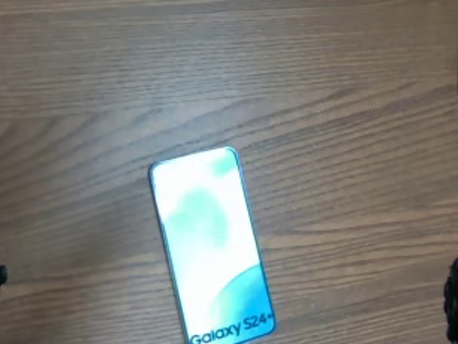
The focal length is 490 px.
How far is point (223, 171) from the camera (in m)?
0.413
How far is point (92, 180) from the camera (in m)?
0.394
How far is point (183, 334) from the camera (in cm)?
39.1
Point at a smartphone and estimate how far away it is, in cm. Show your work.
Location: (216, 265)
Endpoints: (169, 261), (257, 241)
Size in pixels = sqrt((257 - 169)^2 + (261 - 241)^2) = 90 px
Actual size: about 7.4 cm
Depth = focal length * actual size / size in pixels = 490 * 7.4 / 90 = 40.3 cm
